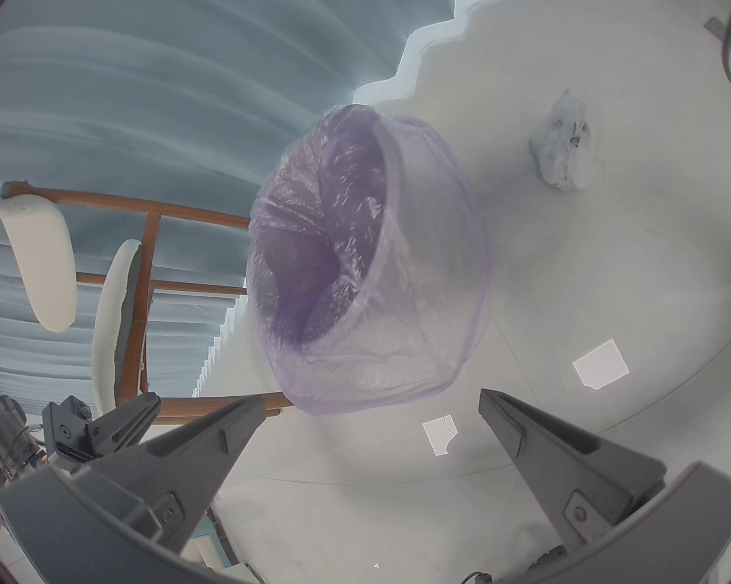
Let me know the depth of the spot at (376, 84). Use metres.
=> Approx. 0.468 m.
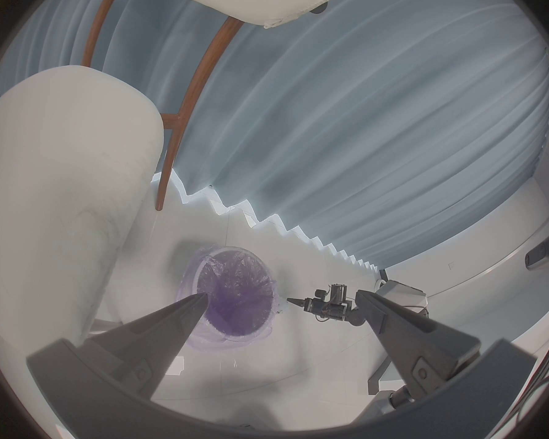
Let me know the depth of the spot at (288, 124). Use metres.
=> Approx. 0.482 m.
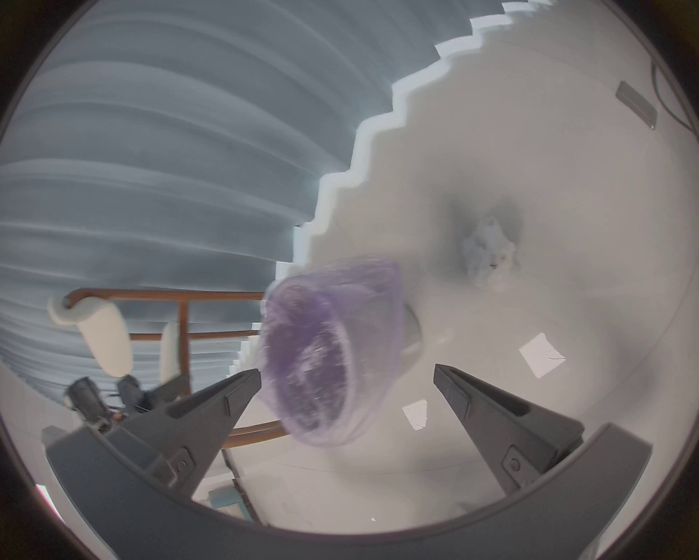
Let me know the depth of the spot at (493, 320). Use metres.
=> Approx. 0.274 m.
